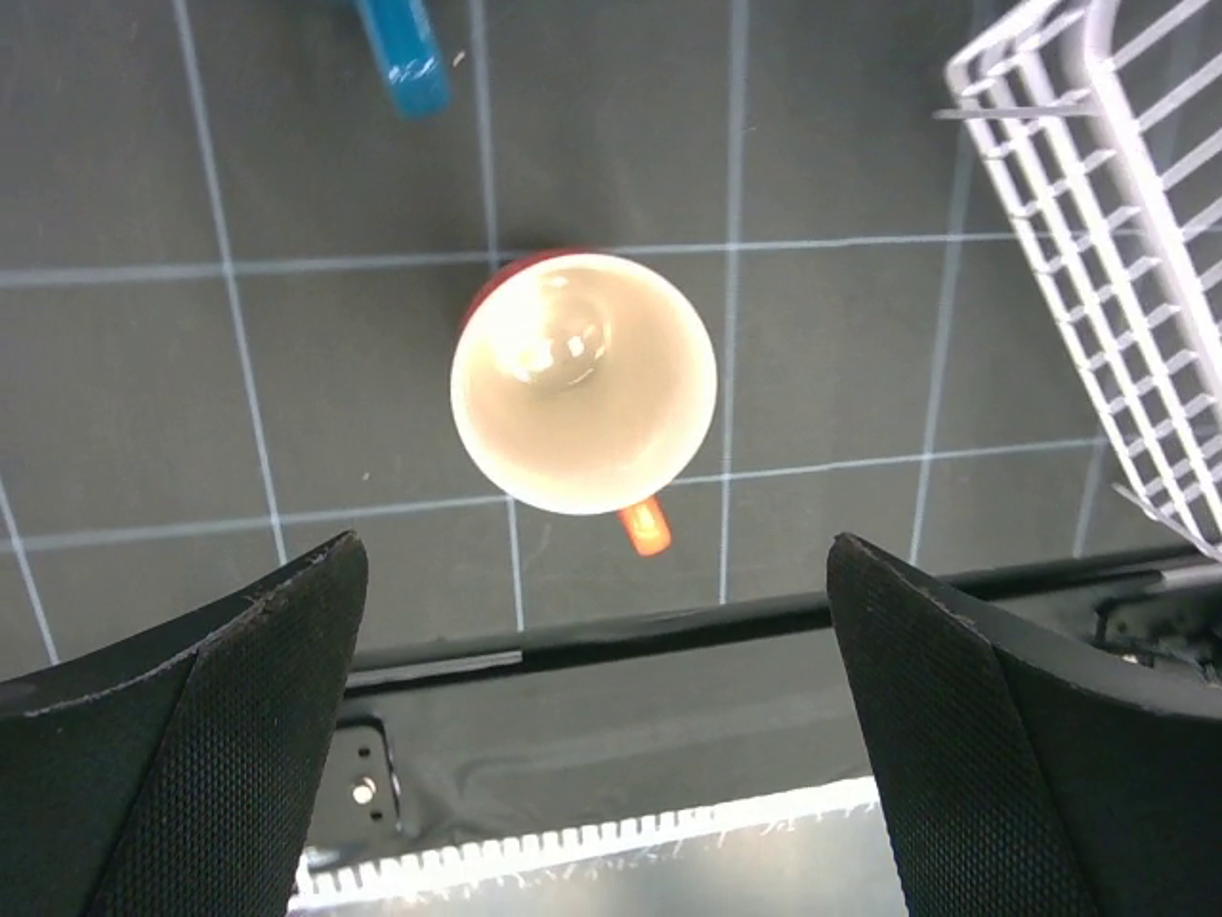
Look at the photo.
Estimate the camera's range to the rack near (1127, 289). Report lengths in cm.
Around 31.2 cm.

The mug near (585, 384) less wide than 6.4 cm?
Nope

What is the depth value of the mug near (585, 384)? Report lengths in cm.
The depth is 33.2 cm.

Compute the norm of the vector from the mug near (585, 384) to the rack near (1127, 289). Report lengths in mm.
I get 233 mm.

